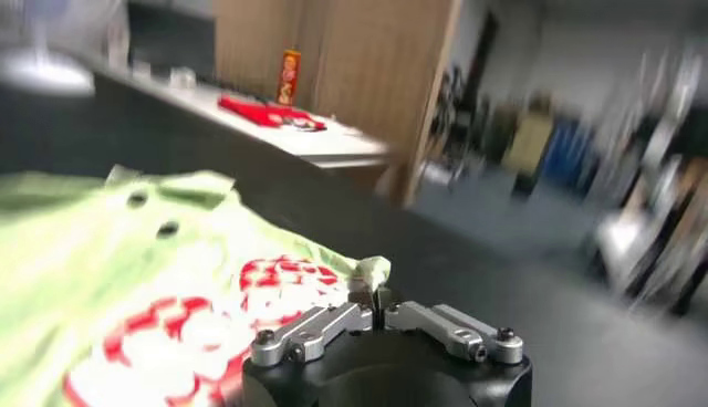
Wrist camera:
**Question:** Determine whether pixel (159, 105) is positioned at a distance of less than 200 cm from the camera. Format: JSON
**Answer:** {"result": true}

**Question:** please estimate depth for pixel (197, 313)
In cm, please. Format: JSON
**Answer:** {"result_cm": 24.4}

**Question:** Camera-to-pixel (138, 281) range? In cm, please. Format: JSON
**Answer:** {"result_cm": 23.9}

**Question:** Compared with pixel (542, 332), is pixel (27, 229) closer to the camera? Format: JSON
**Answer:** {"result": true}

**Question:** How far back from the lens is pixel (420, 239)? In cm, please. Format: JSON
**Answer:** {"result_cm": 44.6}

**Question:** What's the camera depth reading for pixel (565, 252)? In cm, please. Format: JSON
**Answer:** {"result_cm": 311.2}

